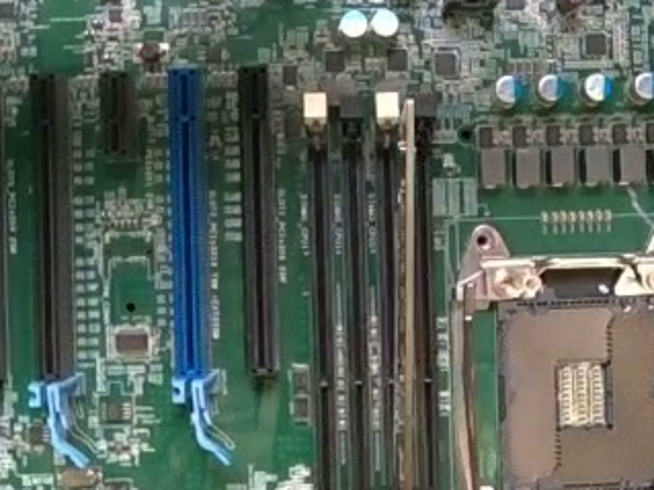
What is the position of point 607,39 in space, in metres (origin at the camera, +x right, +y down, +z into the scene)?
(0.086, -0.063, 0.243)

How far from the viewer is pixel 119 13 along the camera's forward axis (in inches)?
9.61

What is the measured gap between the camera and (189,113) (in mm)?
235

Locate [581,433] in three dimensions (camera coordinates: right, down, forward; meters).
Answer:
(0.077, 0.057, 0.243)

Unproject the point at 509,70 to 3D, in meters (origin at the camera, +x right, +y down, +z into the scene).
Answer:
(0.056, -0.053, 0.243)

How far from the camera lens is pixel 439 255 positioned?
0.802ft

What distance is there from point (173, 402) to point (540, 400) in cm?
11.0

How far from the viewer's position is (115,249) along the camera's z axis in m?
0.246

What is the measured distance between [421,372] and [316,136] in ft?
0.252

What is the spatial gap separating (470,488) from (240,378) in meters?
0.076

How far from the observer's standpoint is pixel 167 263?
246 millimetres

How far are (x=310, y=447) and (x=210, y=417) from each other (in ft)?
0.109

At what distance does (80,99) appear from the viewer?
245 millimetres

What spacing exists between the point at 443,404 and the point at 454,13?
11.9cm

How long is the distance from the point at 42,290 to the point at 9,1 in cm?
8.8

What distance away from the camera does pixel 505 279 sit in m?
0.239

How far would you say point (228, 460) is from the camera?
23.2 cm

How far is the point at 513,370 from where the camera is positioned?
244 millimetres
